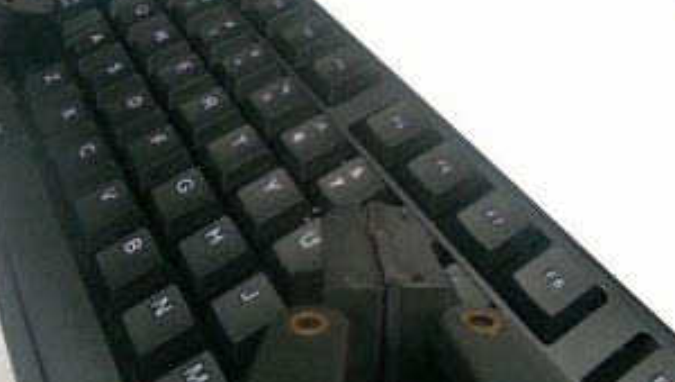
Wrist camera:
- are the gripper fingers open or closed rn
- closed, or nearly so
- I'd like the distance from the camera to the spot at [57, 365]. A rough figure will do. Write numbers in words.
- Eleven centimetres
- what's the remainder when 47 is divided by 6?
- The remainder is 5, since 6 times 7 is 42.
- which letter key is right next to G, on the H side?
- the H key
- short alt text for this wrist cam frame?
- Gripper over a black keyboard
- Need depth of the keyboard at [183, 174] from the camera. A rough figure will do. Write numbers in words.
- Thirteen centimetres
